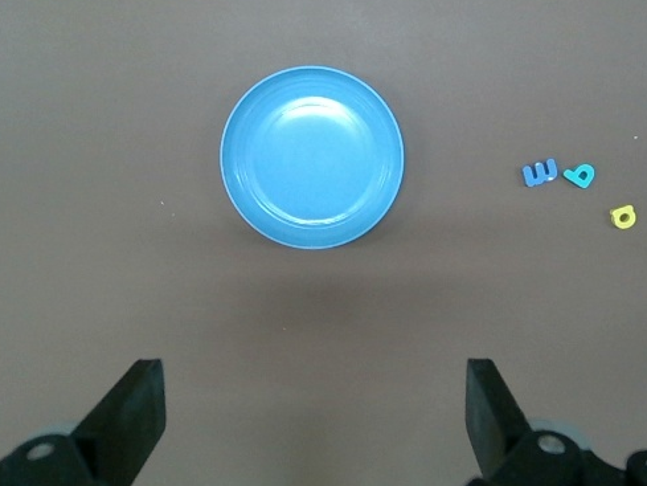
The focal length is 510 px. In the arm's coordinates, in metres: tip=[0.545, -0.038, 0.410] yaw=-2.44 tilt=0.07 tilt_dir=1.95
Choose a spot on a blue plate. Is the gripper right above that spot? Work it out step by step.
Blue plate: at (312, 156)
Where the gripper would land: (348, 176)
Gap right in the image ≈ -0.038 m
Gap up in the image ≈ 0.022 m
Image right, in the arm's axes = (cos(yaw), sin(yaw)) = (cos(-2.44), sin(-2.44)) = (-0.764, -0.645)
Image up, in the arm's axes = (-sin(yaw), cos(yaw)) = (0.645, -0.764)
Move = gap right · image right + gap up · image up = -0.038 · (-0.764, -0.645) + 0.022 · (0.645, -0.764) = (0.043, 0.008) m
New position = tip + move = (0.545, -0.038) + (0.043, 0.008) = (0.588, -0.030) m
Length of the move = √(0.043² + 0.008²) = 0.044 m
Lined up (within 0.02 m)? 0.044 ≥ 0.02, so no
